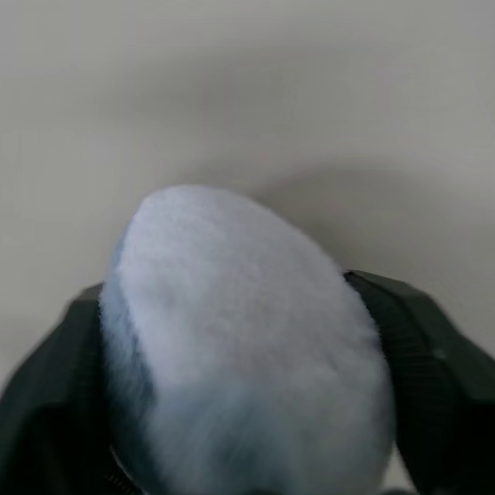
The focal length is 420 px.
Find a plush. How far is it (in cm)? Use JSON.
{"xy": [248, 381], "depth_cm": 6.2}
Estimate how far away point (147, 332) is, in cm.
6.5
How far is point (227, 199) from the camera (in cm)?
8.8
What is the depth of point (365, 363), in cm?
7.2
